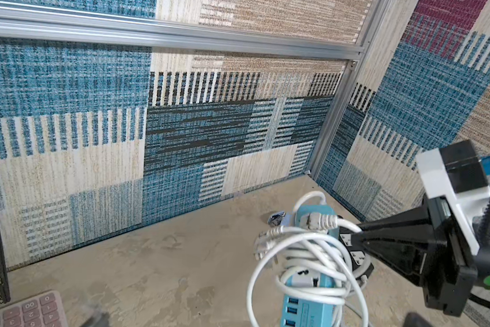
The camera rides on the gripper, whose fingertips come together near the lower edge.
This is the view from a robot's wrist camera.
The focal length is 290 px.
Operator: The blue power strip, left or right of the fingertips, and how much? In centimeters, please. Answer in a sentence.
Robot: Compared with the fingertips, the blue power strip sits off to the side by 5.3 centimeters to the right.
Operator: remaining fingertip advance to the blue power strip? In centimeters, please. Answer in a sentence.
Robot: Along the gripper's pointing direction, the blue power strip lies ahead of the fingertips by 14.4 centimeters.
